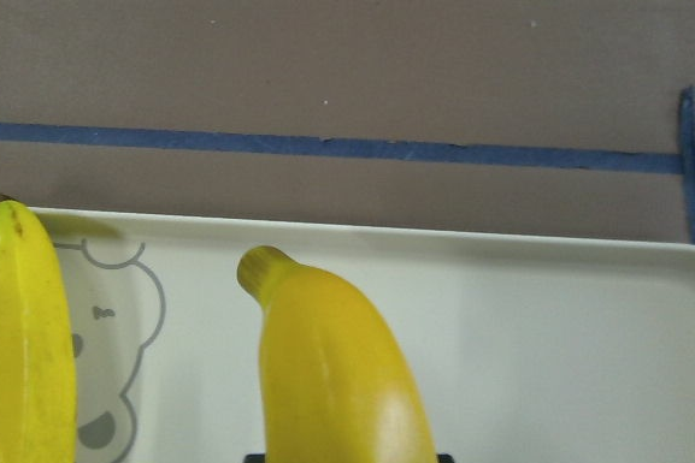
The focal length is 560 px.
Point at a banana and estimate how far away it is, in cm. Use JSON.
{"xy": [340, 393], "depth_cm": 12.6}
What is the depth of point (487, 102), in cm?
26.9
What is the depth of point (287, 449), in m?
0.13
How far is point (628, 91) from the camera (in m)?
0.26
